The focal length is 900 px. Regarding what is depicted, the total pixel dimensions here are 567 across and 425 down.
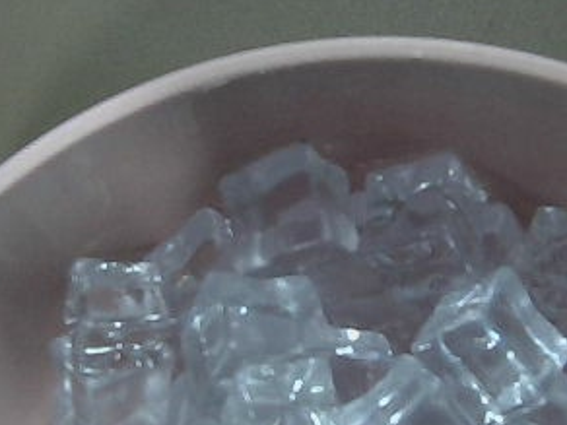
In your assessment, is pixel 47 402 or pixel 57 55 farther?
pixel 57 55

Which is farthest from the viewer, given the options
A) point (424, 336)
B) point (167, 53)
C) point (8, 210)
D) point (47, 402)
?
point (167, 53)

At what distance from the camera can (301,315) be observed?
18.5cm

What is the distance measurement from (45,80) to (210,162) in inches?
3.29

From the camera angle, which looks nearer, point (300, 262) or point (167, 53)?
point (300, 262)

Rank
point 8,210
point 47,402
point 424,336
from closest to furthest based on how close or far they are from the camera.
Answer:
point 8,210 < point 424,336 < point 47,402

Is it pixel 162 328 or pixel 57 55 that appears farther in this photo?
pixel 57 55

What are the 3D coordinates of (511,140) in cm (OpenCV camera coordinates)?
(4.3, -1.4, 16.9)

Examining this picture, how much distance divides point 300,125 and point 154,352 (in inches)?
2.29

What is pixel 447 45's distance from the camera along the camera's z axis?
139mm

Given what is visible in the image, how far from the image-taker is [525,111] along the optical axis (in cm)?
15.4

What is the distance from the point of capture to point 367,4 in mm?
237

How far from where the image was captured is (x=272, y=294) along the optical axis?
0.185 meters

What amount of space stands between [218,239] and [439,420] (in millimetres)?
59

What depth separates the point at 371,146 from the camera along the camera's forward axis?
0.184 metres

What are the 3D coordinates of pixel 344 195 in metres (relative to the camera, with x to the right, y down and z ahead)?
(0.013, -0.004, 0.187)

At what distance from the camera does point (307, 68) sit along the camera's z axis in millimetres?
143

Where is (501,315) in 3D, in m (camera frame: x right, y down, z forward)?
(0.045, 0.021, 0.181)

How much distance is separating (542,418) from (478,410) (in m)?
0.013

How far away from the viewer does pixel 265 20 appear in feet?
0.781

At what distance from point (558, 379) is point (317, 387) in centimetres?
4.9

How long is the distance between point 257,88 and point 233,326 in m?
0.057

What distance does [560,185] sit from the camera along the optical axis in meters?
0.179
